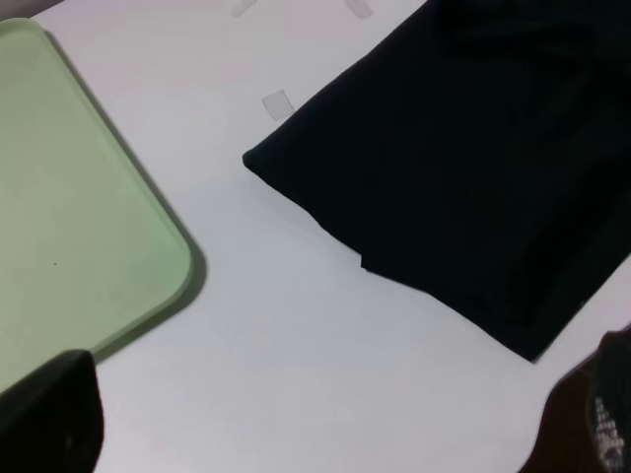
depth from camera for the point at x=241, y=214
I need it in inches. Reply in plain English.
The point at x=241, y=214 has a depth from the camera of 17.1 inches.

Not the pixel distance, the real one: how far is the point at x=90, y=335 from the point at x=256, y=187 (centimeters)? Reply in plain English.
In the real scene, the point at x=90, y=335 and the point at x=256, y=187 are separated by 15.2 centimeters, point to point.

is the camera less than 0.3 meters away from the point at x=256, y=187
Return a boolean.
false

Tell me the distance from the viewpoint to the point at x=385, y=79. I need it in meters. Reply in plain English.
The point at x=385, y=79 sits 0.460 meters from the camera.

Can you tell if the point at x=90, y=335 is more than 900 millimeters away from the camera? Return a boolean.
false

